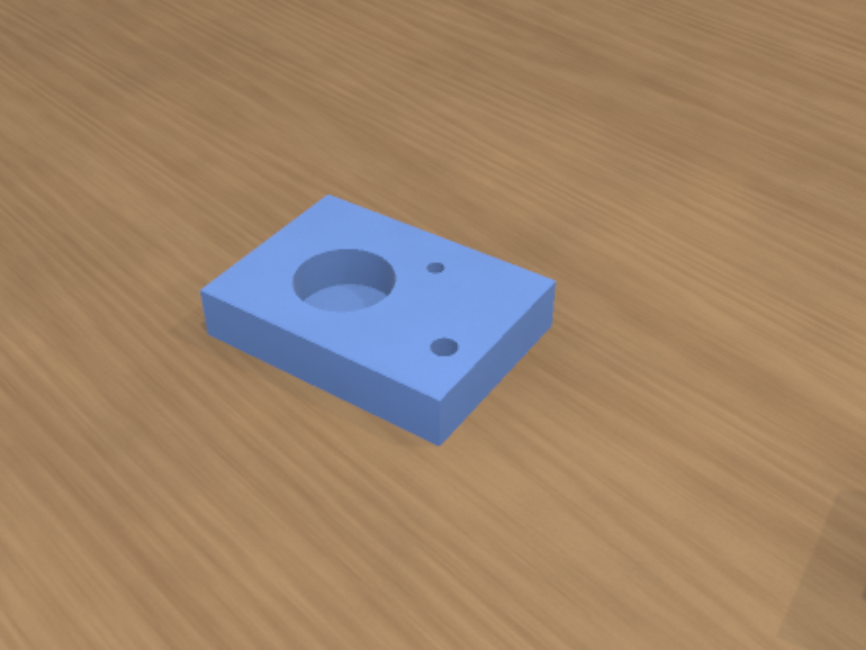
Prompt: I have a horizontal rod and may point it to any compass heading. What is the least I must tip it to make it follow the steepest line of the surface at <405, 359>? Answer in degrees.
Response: 0

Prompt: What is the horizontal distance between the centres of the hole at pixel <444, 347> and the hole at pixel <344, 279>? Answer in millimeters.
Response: 42

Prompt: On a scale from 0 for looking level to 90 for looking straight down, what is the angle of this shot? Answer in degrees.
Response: 40

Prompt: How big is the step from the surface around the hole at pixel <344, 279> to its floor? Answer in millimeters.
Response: 13

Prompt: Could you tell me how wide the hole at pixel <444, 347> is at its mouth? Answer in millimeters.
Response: 8

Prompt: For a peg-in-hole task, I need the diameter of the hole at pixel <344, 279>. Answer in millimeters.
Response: 30

